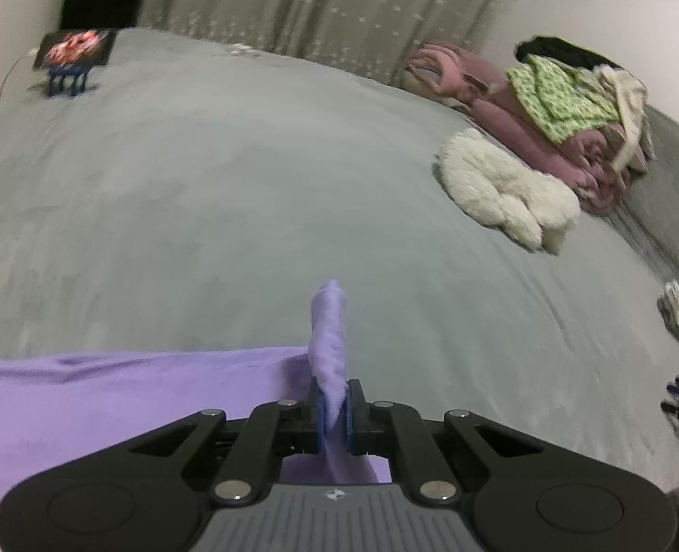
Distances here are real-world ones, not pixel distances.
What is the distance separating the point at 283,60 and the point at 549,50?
111.8 centimetres

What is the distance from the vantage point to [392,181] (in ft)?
1.56

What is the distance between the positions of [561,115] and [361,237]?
1144 millimetres

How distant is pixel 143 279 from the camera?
0.21 meters

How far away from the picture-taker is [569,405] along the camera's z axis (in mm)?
271

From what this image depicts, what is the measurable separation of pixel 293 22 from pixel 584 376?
7.127 feet

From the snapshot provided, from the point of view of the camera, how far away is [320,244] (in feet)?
1.00

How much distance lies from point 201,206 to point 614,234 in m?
1.42

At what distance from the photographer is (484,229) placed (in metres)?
0.47

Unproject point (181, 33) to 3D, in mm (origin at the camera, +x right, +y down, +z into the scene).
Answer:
(-892, -1424, 1508)

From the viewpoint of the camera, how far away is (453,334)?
0.28 m

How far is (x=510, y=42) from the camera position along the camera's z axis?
5.917ft

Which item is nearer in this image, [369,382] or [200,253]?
[369,382]

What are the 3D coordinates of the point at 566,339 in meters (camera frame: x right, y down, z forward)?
(0.277, 0.071, 0.355)

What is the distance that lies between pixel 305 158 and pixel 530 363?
35.2 centimetres

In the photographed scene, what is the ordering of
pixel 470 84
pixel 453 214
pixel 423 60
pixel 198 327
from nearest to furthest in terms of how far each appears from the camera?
1. pixel 198 327
2. pixel 453 214
3. pixel 470 84
4. pixel 423 60

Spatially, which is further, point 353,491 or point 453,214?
point 453,214

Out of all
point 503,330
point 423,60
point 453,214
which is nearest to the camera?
point 503,330

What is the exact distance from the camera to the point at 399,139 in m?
0.66

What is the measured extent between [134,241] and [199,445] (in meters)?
0.21

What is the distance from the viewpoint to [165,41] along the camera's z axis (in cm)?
81.0

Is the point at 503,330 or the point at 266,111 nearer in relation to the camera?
the point at 503,330

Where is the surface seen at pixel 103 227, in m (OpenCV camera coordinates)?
(-0.183, -0.042, 0.226)
